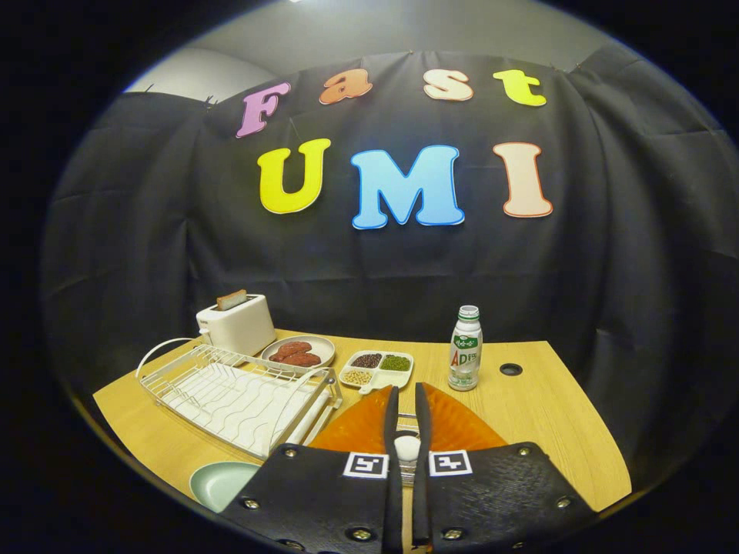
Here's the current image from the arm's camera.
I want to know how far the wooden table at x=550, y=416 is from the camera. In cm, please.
Approximately 29.7 cm

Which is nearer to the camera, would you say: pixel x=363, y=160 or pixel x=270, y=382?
Pixel x=270, y=382

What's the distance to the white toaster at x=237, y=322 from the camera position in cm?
Approximately 60.0 cm

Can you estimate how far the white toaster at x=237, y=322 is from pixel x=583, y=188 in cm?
Approximately 112.8 cm

